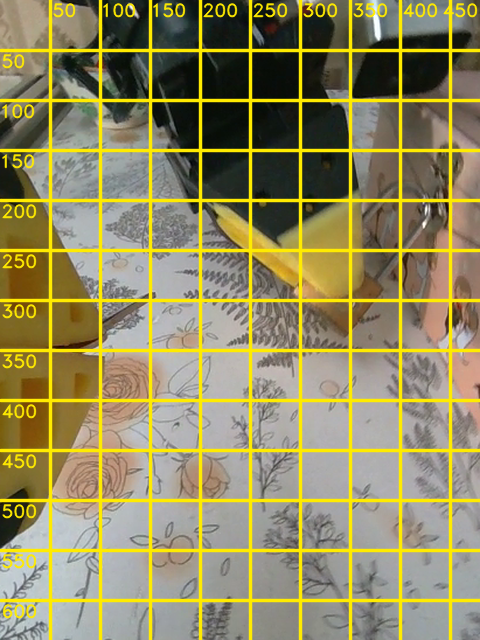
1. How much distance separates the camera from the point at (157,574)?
13.2 cm
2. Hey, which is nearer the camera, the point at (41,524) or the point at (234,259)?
the point at (41,524)
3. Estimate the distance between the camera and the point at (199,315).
22.8 cm
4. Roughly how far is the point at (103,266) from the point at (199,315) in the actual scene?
7.3 cm
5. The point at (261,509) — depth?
14.8 cm
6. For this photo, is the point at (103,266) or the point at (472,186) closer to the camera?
the point at (472,186)
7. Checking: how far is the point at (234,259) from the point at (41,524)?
17.2 cm
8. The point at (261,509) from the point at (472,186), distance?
13.9 cm
